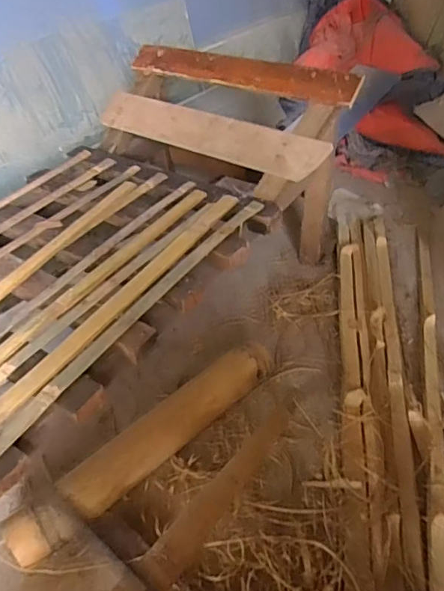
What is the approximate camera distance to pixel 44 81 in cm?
138.9

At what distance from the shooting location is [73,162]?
122.7cm

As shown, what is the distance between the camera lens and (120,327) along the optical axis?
787mm

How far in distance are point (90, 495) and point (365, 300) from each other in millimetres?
776

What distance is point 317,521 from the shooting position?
81.9cm

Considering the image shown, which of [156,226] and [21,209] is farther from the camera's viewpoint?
[21,209]

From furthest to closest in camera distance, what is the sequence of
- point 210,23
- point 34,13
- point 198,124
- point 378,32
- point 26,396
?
point 378,32
point 210,23
point 34,13
point 198,124
point 26,396

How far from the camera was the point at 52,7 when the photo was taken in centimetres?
133.5

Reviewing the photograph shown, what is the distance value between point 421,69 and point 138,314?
1796 millimetres

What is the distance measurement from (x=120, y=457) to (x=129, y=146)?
819 millimetres

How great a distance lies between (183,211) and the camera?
101.0cm

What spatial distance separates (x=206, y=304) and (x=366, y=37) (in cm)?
151.9

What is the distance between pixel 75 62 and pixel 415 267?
3.771ft

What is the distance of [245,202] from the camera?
1039 mm

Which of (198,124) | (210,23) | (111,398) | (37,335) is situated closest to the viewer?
(37,335)

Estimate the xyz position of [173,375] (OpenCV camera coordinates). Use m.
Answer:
(-0.114, 0.187, 1.129)

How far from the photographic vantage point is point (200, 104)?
182.6 cm

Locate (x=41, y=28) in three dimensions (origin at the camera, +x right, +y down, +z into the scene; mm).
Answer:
(-505, -749, 1337)

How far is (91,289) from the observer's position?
2.786ft

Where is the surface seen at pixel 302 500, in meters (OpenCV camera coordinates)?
(0.142, 0.361, 0.847)

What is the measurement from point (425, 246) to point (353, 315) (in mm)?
387

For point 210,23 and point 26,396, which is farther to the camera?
point 210,23

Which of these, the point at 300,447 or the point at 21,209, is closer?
the point at 300,447
